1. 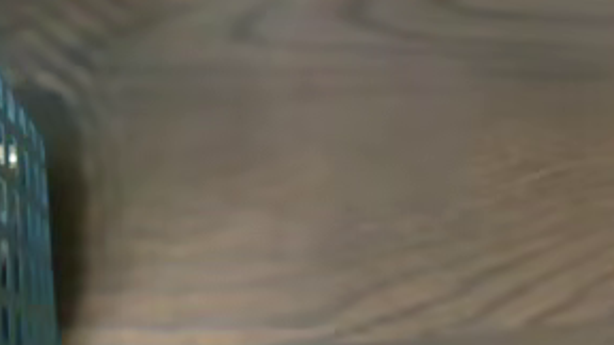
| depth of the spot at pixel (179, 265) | 523 mm |
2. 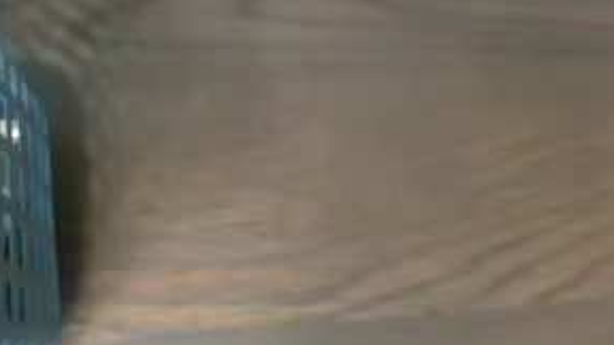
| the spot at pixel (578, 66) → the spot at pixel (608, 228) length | 134 mm |
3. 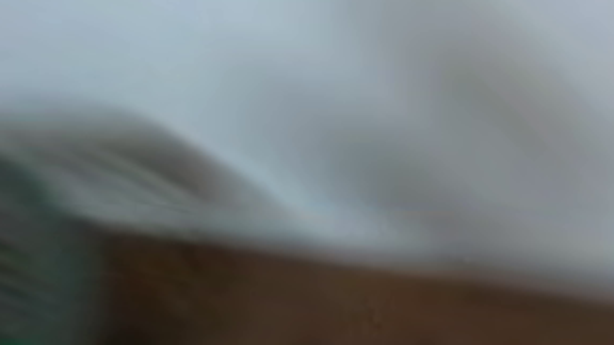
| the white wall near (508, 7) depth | 371 mm |
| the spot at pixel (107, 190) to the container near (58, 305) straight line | 296 mm |
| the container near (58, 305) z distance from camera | 284 mm |
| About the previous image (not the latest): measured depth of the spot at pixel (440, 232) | 518 mm |
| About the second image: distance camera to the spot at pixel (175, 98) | 553 mm |
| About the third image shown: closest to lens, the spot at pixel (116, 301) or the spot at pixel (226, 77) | The spot at pixel (226, 77) |
